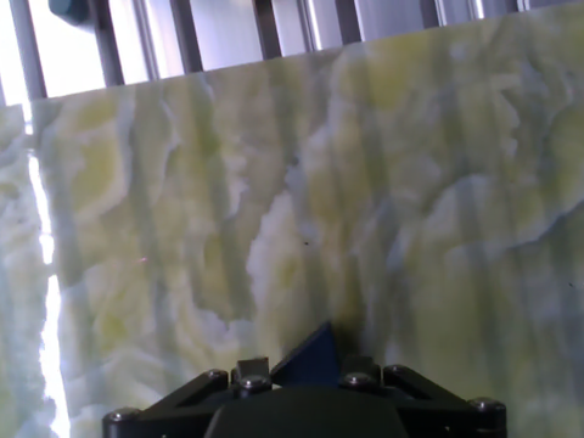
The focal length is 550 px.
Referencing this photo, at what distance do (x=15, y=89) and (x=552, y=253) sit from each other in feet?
0.916

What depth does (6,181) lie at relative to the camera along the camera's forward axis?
0.934 ft

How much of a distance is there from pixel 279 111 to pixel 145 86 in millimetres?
68

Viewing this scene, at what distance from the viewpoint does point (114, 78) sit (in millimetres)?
279

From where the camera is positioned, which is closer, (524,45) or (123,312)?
(524,45)

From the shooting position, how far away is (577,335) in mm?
264

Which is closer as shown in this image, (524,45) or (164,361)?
(524,45)

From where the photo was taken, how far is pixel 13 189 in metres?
0.284

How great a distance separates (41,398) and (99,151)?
0.423 feet

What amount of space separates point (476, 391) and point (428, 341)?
34 mm

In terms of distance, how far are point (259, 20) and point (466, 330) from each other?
0.184m

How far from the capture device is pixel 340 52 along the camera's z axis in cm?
26.8

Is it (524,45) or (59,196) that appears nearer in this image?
(524,45)

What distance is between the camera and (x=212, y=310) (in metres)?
0.278

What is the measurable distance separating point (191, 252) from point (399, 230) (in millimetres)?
104

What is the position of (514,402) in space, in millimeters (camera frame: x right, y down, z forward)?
(109, 90, 268)

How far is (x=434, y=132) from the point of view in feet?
0.872

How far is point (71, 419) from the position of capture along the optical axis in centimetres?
28.7

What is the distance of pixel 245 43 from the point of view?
0.273 meters

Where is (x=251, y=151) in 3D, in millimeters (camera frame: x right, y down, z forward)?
(-20, -34, 273)

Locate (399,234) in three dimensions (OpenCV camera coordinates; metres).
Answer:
(0.053, 0.008, 0.269)
